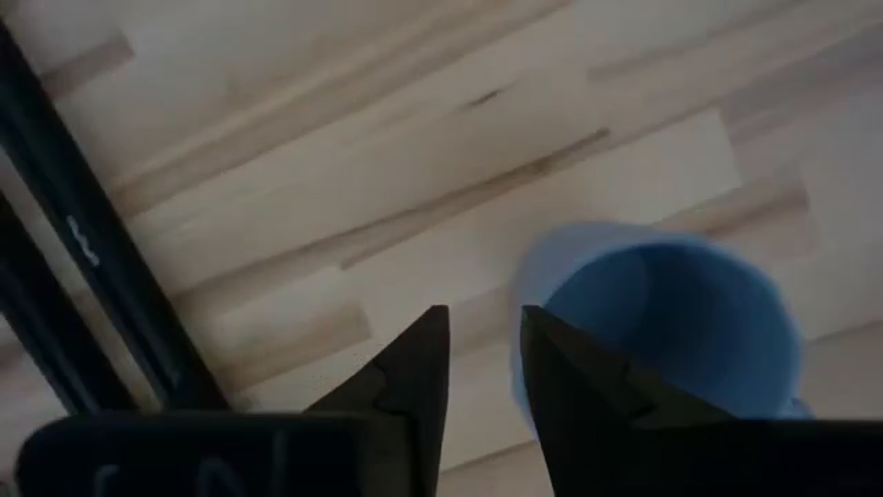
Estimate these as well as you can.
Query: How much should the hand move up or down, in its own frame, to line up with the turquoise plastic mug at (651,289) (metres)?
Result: down 0.040 metres
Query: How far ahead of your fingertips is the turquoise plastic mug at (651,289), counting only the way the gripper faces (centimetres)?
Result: 11.3 centimetres
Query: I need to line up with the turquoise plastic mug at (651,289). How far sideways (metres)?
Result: right 0.096 metres
